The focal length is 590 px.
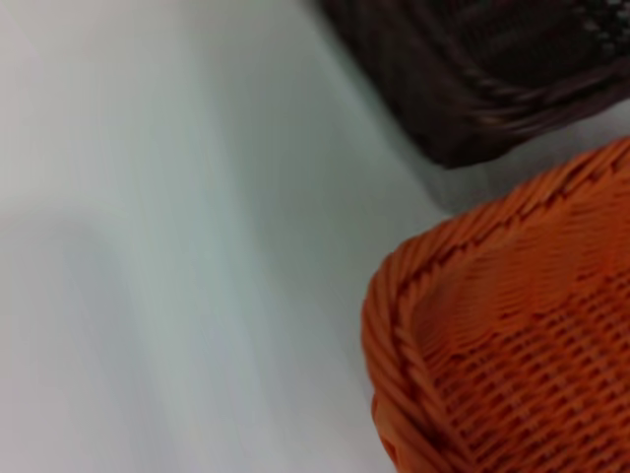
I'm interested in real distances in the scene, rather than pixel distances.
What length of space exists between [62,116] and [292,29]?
124 millimetres

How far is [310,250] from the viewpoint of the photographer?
281 millimetres

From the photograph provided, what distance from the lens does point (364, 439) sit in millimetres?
259

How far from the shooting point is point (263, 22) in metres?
0.317

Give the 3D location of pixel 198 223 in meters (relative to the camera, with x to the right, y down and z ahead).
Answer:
(-0.058, -0.007, 0.278)

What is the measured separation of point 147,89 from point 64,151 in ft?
0.165

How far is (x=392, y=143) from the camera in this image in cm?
30.5

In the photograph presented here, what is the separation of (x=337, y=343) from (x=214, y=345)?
2.15 inches

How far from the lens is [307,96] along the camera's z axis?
0.307 metres

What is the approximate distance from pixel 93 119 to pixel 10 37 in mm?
61

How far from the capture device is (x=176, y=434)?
0.818 ft

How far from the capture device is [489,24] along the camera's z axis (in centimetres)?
31.2

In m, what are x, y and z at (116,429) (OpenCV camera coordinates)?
(-0.084, 0.079, 0.247)

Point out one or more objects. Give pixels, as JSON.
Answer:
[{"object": "brown basket", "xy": [492, 69]}, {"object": "orange basket", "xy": [512, 344]}]

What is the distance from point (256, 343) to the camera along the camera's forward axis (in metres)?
0.265
